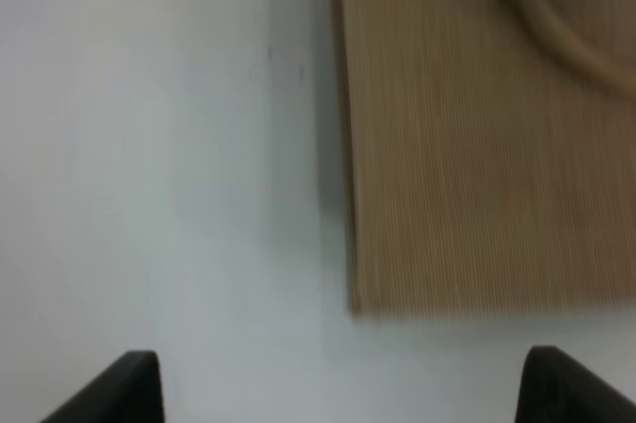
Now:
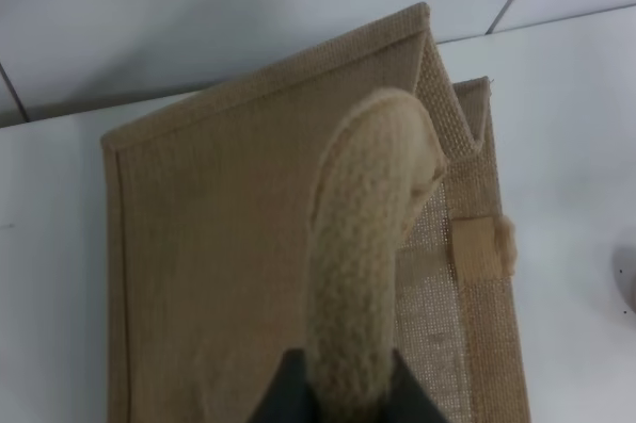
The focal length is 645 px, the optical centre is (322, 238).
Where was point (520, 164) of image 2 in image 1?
out of view
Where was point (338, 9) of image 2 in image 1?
out of view
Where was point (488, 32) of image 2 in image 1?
out of view
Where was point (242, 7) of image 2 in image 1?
out of view
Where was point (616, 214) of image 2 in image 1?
out of view
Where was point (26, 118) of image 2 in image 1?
out of view
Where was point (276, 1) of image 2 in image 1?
out of view
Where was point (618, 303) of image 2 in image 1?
out of view
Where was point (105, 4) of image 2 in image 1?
out of view
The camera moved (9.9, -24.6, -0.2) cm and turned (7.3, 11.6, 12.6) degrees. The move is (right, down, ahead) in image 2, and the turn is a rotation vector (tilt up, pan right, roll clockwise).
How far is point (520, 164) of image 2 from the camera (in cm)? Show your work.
In image 1: out of view, so can't triangulate
Estimated depth ≈ 55.2 cm
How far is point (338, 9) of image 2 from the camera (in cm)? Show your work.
In image 1: out of view, so can't triangulate
Estimated depth ≈ 44.7 cm
